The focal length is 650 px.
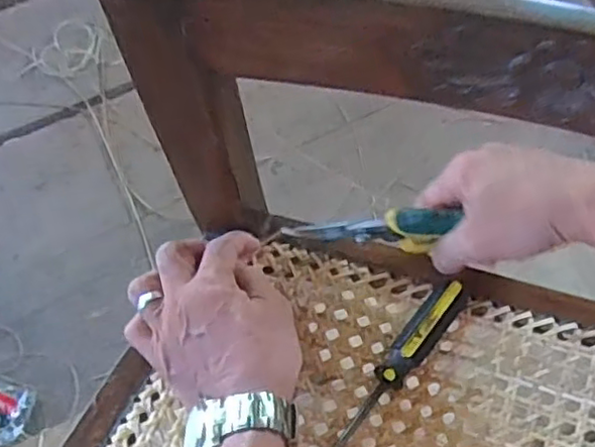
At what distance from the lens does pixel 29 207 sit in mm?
1081

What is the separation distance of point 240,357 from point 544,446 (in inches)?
7.95

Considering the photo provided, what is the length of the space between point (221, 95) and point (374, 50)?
0.105 metres

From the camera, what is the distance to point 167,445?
0.419 metres

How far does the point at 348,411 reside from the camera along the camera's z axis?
420mm

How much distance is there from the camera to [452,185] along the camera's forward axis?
16.39 inches

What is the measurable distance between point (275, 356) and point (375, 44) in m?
0.190

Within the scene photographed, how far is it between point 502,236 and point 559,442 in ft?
0.461

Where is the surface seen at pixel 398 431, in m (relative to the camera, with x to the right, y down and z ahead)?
(0.067, 0.136, 0.408)

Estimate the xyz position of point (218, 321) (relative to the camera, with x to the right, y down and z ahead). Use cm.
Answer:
(-4.7, 6.1, 40.0)

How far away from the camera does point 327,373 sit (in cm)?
43.4

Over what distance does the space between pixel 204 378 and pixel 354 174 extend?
2.359 feet

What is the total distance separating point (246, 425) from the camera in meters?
0.360

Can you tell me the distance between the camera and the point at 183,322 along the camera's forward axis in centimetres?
41.1

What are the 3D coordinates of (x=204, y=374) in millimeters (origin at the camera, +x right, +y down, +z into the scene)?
(-56, 95, 400)

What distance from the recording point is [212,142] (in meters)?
0.414

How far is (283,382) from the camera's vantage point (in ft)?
1.274
